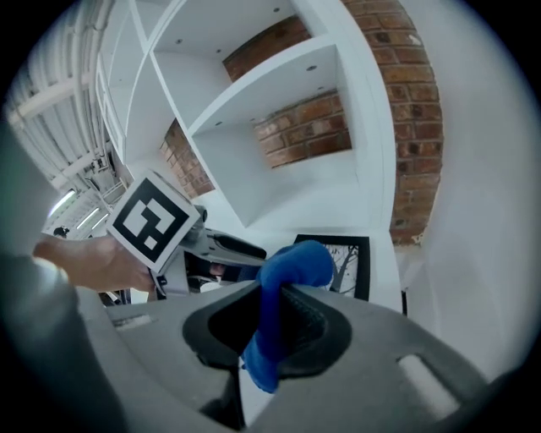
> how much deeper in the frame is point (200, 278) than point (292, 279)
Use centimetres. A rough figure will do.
Behind point (292, 279), at a greater camera distance, sits point (200, 278), by 2cm.
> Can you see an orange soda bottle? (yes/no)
no
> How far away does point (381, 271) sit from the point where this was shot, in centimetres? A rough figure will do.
Seen from the camera, point (381, 271) lies at a depth of 12cm.
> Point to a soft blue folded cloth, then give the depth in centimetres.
(292, 269), 10cm
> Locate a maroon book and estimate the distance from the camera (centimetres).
I can't spot any maroon book.
